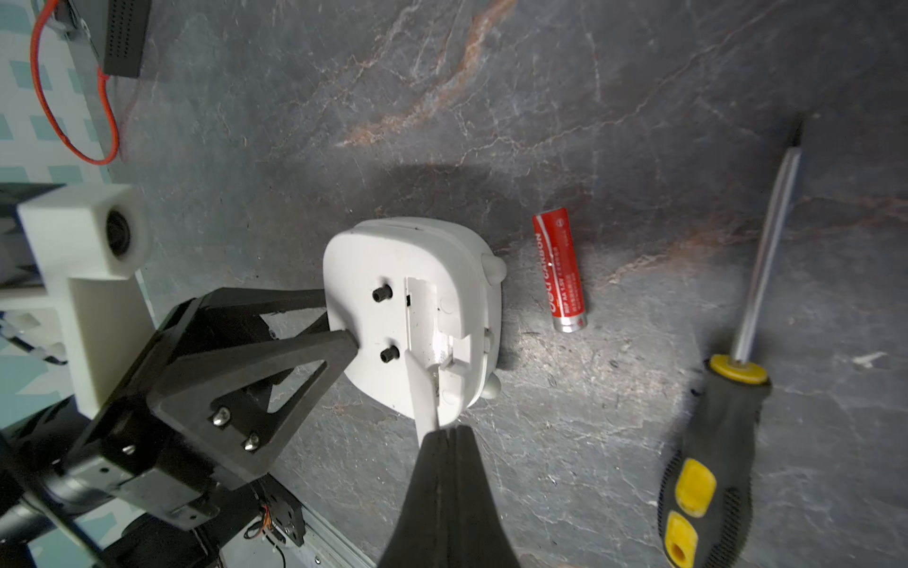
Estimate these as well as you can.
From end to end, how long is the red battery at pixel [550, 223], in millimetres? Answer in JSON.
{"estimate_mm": 47}
